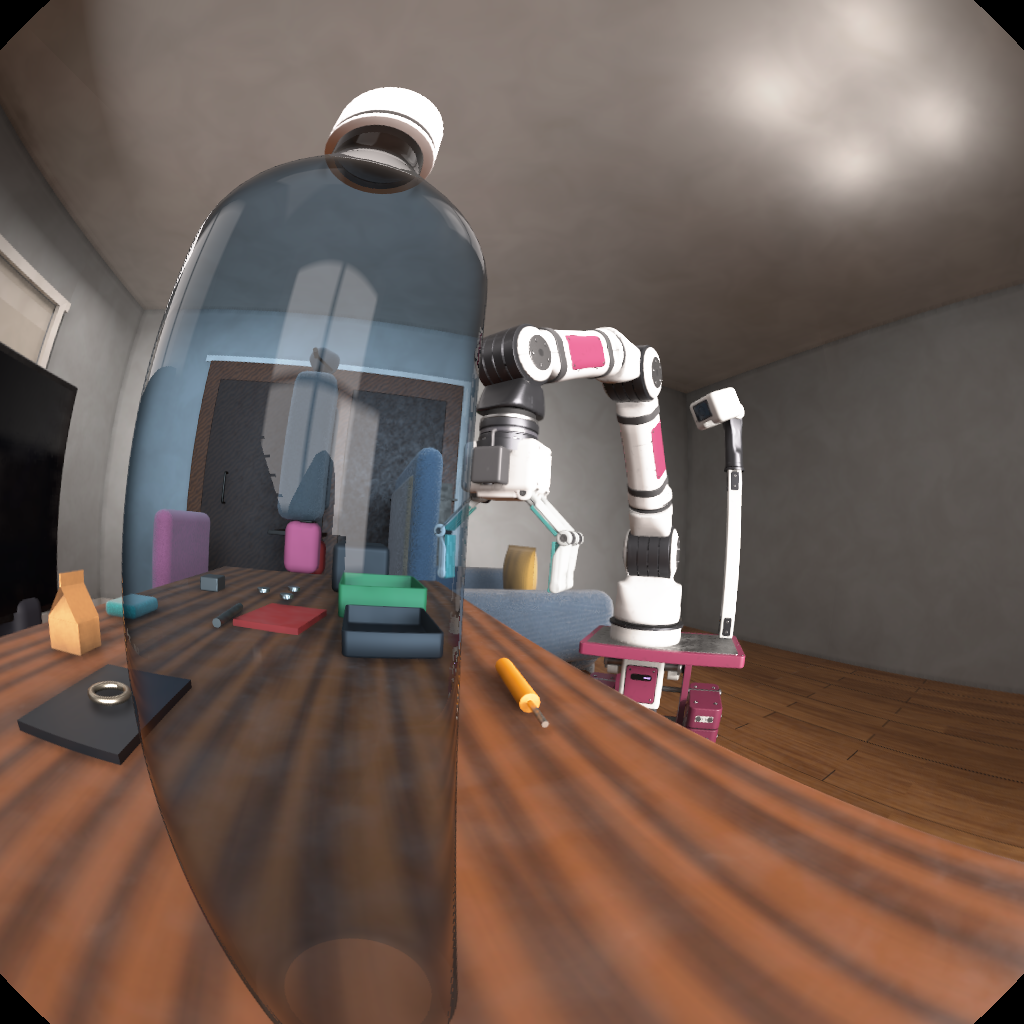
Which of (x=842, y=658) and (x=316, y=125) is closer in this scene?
(x=316, y=125)

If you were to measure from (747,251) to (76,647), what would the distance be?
127.66 inches

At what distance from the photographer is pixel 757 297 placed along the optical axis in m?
2.507

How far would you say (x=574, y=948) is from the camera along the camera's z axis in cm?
9.6

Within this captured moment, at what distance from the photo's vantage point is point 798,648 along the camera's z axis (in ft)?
9.934

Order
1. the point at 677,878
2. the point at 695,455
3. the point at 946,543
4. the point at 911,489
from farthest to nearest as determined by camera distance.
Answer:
the point at 695,455
the point at 911,489
the point at 946,543
the point at 677,878

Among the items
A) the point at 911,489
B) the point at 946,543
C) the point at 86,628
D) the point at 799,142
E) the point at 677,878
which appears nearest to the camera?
the point at 677,878

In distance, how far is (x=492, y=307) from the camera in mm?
3219

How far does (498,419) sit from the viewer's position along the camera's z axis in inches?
16.04

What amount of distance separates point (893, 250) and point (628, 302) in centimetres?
212.2

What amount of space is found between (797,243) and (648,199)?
1.036 metres

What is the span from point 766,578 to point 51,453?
4.955 m

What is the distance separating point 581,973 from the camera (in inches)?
3.23

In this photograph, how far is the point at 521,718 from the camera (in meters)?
0.339

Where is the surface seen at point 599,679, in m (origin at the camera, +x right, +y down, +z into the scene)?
(0.345, 0.661, 1.526)

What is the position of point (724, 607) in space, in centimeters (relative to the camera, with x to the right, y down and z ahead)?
(48.8, 21.9, 85.2)

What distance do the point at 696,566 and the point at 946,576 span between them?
2.846 metres

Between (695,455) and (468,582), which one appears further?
(695,455)

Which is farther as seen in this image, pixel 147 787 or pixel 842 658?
pixel 842 658

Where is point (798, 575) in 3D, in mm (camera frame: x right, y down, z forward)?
(2625, 582, 3153)

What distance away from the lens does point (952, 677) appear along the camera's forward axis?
5.208 ft

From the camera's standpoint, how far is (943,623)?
1.762 metres

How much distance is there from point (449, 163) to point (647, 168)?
1.035m
